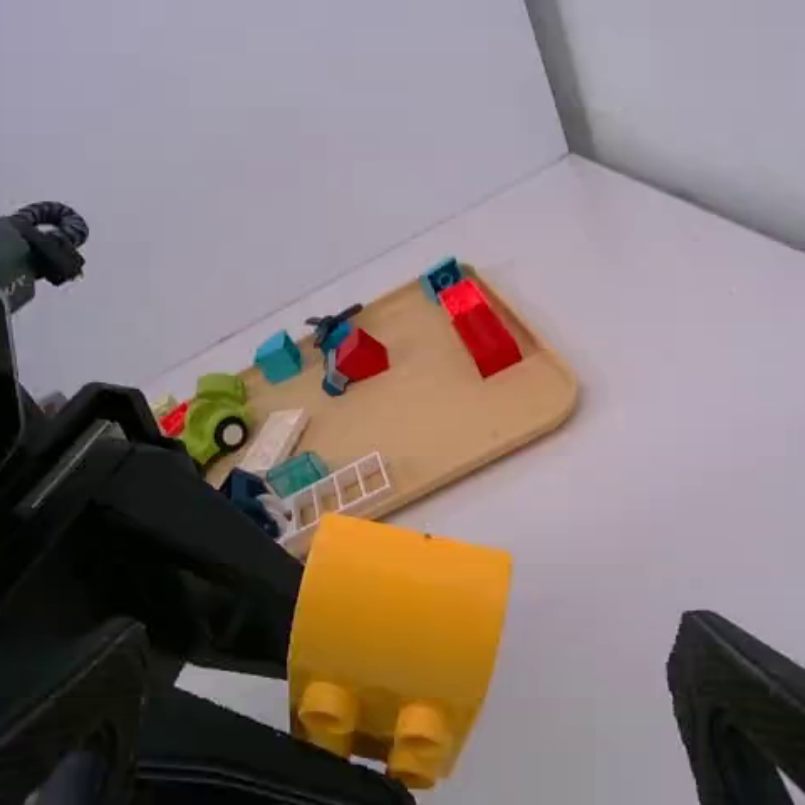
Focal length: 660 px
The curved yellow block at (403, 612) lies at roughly 10 cm from the camera.
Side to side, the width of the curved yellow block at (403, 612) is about 3 cm.
